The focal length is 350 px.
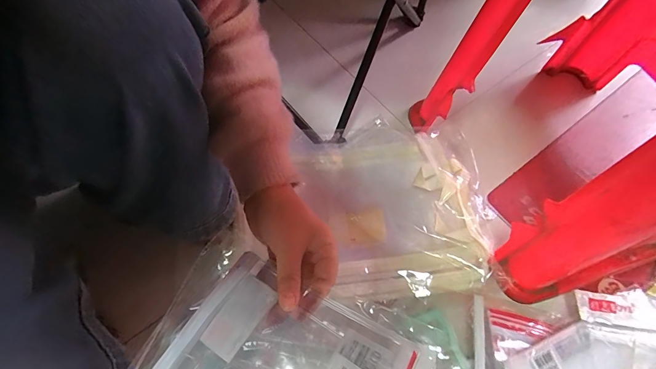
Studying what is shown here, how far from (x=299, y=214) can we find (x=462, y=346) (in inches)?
12.27

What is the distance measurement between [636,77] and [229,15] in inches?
31.90

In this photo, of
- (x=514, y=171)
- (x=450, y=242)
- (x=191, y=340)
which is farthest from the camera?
(x=514, y=171)

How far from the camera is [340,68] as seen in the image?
0.73m

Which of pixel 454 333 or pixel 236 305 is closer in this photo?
pixel 236 305

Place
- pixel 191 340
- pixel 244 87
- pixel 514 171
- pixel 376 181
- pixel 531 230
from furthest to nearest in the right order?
pixel 514 171
pixel 376 181
pixel 531 230
pixel 244 87
pixel 191 340

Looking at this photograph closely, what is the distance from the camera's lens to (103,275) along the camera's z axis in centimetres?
48.6

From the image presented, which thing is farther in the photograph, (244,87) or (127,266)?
(127,266)

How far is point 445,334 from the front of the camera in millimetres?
471

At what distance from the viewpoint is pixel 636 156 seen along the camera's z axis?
12.94 inches

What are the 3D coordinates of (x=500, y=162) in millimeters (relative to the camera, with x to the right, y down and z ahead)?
(307, -39, 630)

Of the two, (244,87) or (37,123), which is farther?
(244,87)

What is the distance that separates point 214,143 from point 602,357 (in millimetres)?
543

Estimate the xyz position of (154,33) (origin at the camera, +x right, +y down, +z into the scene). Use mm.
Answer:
(-100, -87, 204)

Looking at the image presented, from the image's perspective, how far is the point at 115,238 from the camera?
1.646 feet

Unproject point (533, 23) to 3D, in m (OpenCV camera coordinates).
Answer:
(0.545, -0.427, 0.942)

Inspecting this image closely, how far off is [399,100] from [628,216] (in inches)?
17.29

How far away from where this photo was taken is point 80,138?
227 mm

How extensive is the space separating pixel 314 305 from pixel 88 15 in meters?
0.24

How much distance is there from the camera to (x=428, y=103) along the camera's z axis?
635 millimetres

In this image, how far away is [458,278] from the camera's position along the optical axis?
0.50 metres

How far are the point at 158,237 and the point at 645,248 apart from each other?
0.62 meters

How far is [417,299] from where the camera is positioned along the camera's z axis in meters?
0.49
